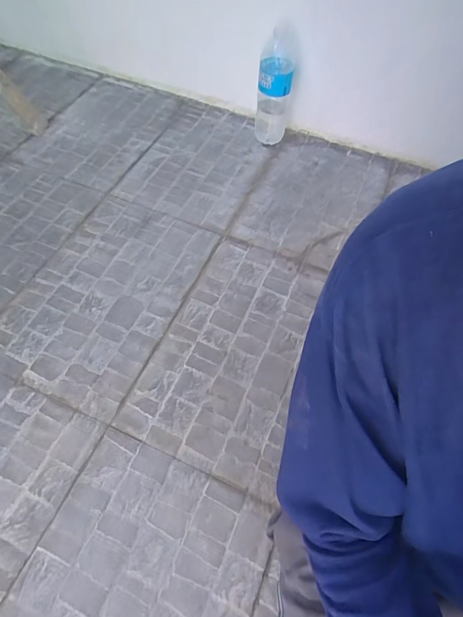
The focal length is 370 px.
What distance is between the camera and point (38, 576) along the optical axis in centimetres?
48.8

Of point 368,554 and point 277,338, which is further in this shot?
point 277,338

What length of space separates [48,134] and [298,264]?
730mm

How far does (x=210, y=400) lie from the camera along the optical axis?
2.020ft

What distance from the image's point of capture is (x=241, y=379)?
25.11 inches

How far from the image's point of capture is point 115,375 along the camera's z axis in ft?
2.074

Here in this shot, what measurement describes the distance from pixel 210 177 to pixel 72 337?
0.497 meters

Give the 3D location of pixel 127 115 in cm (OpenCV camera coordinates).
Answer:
(-28.3, -52.7, 100.4)

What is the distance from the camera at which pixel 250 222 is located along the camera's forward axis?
2.731ft

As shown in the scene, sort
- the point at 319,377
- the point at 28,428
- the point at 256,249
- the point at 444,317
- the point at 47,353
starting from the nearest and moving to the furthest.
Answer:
1. the point at 444,317
2. the point at 319,377
3. the point at 28,428
4. the point at 47,353
5. the point at 256,249

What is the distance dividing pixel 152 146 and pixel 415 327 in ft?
3.045

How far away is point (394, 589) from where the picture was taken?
0.841ft

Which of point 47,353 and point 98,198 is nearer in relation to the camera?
point 47,353

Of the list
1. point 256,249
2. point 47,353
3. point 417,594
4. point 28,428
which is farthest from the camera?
point 256,249

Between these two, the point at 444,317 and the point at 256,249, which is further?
the point at 256,249

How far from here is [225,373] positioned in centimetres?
64.0

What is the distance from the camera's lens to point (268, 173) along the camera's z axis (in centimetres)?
91.8

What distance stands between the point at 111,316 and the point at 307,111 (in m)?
0.717

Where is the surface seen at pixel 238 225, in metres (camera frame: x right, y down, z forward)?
(0.015, -0.186, 0.822)

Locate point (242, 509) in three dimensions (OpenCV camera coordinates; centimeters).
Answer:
(1.6, 29.3, 53.8)

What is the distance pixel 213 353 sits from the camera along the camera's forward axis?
2.173ft

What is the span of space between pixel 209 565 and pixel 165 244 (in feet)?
1.873

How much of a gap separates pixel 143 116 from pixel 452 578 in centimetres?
111.9
